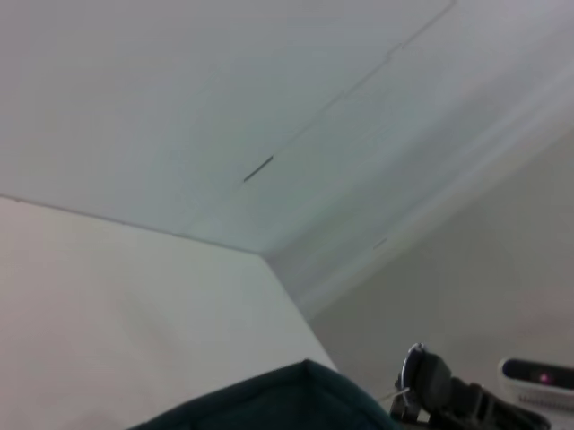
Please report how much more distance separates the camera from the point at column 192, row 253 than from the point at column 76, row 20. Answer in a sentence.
The point at column 192, row 253 is farther from the camera than the point at column 76, row 20 by 12.9 inches.
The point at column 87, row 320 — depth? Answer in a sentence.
Seen from the camera, the point at column 87, row 320 lies at a depth of 16.2 inches.
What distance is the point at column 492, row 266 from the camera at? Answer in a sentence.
The depth at the point at column 492, row 266 is 59.3 inches.
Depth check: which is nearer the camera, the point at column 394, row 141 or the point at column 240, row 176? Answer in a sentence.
In the depth comparison of the point at column 394, row 141 and the point at column 240, row 176, the closer one is the point at column 240, row 176.
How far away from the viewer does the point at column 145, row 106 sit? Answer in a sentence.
The point at column 145, row 106 is at a depth of 16.3 inches.
